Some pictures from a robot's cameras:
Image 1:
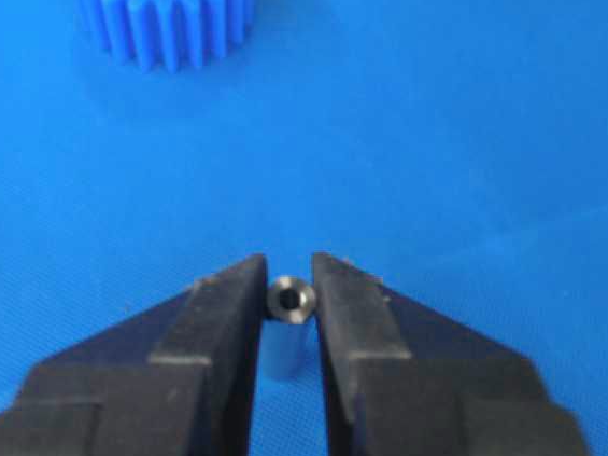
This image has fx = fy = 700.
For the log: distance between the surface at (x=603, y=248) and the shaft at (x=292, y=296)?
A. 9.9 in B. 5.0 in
B.
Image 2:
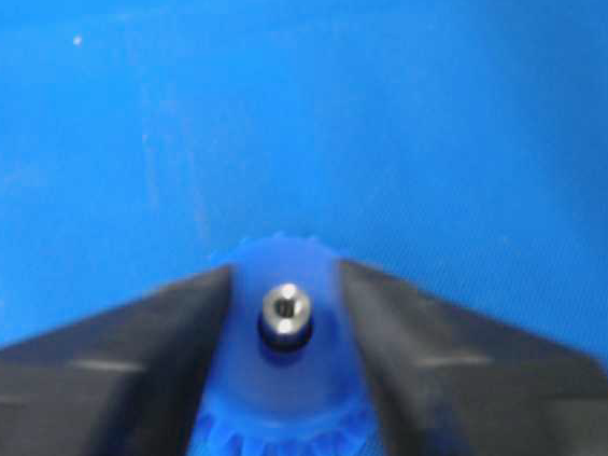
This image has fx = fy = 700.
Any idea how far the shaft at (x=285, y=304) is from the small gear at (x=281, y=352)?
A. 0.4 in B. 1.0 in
A.
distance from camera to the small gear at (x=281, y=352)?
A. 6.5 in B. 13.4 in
A.
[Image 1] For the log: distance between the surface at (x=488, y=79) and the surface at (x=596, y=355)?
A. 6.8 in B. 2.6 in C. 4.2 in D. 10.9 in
C.
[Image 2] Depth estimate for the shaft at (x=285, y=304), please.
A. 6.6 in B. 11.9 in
A.
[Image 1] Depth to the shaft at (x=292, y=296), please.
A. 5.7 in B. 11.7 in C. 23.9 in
A.
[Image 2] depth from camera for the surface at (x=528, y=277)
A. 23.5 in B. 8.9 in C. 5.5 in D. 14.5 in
B.
